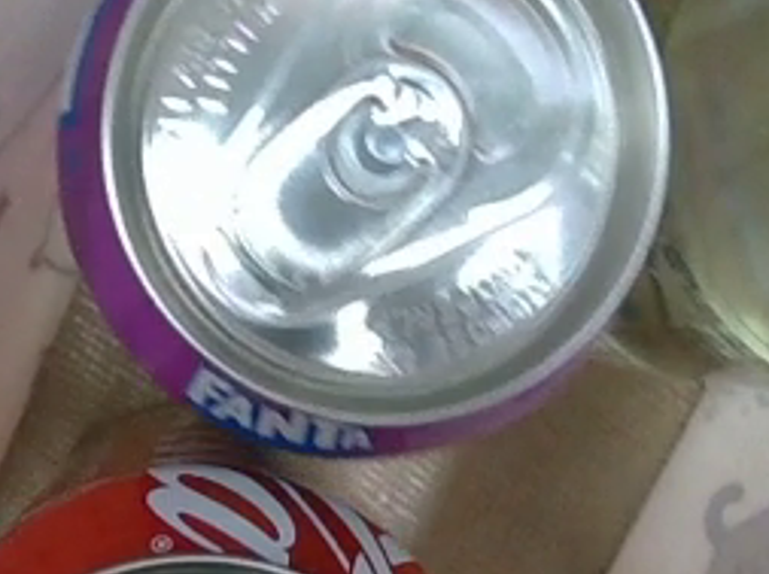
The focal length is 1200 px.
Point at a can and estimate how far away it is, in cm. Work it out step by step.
Position in the image: (366, 119)
Opposite edges: (59, 150), (667, 150)
Span in pixels = 667 - 59 = 608 px
Physical span ≈ 6.1 cm
Distance = focal length × physical span / span in pixels = 1200 × 6.1 / 608 = 12.0 cm
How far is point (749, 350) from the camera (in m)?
0.138
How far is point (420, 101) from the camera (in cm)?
11.4
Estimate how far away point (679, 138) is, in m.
0.130
